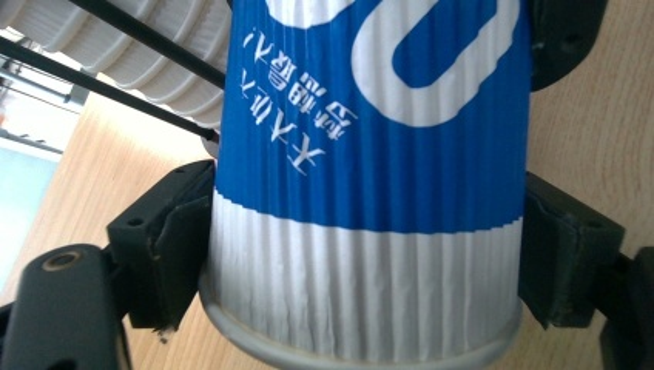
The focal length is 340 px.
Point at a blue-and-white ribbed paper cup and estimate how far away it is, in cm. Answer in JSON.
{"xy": [360, 278], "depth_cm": 5.2}
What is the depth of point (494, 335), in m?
0.061
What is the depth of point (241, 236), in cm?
6.0
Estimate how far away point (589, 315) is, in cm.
6.6
